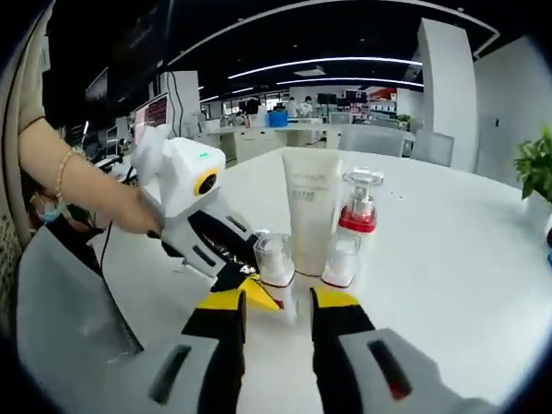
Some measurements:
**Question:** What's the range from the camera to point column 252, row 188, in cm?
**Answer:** Its depth is about 61 centimeters.

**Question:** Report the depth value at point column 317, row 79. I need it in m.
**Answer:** About 4.61 meters.

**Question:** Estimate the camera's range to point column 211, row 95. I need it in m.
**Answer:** Point column 211, row 95 sits about 4.84 meters away.

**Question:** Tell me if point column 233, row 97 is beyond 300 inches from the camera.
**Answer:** nope

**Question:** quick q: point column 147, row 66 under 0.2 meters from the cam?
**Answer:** nope

